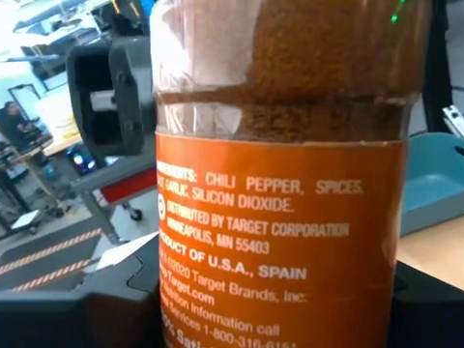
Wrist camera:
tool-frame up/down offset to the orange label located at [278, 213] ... up: 1.4 inches
